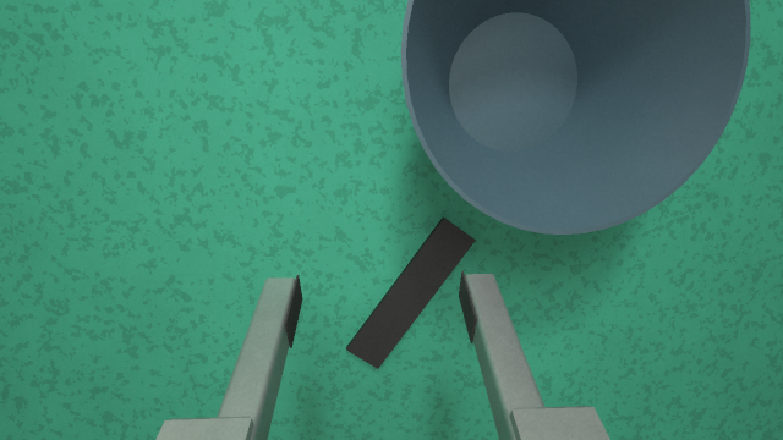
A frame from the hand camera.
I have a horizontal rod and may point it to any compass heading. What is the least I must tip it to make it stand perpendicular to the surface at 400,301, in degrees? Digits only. 90
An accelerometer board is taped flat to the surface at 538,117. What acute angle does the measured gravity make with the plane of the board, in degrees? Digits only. 90
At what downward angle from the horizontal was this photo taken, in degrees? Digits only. 78
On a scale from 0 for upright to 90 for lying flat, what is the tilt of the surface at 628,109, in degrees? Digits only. 26
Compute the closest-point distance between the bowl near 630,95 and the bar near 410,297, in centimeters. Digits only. 4
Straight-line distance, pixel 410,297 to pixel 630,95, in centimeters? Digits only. 16
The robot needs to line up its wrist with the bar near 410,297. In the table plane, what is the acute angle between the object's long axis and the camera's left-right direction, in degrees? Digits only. 54
